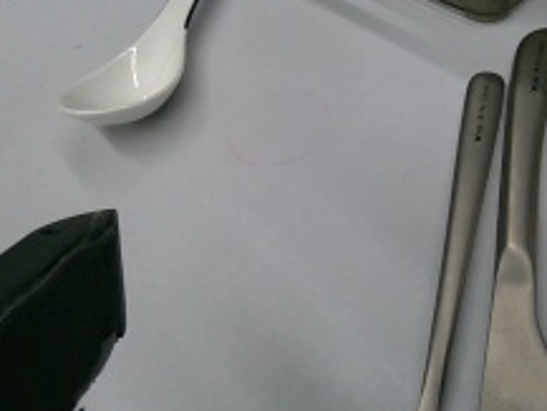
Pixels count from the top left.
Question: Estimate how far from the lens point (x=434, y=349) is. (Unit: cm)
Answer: Approx. 14.1 centimetres

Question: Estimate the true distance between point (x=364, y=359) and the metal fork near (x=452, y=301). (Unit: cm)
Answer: Approx. 2.9 centimetres

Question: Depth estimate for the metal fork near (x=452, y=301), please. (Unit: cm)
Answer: Approx. 14.7 centimetres

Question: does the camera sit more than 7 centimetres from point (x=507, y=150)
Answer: Yes

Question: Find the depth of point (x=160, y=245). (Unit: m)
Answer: Approx. 0.185 metres

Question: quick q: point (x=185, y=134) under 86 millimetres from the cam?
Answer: No

